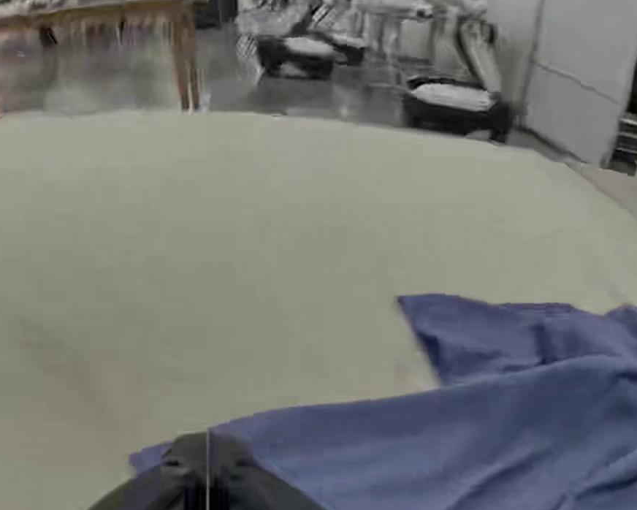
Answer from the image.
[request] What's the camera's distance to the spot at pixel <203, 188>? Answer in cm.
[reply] 68.9 centimeters
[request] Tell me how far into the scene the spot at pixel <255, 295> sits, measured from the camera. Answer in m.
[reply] 0.447 meters
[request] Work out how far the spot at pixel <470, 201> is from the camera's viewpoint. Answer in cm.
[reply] 74.7 centimeters
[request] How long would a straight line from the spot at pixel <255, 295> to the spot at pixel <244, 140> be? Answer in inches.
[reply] 24.1 inches
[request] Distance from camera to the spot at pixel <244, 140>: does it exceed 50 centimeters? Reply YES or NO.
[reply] YES
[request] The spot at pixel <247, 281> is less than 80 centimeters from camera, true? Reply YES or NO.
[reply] YES
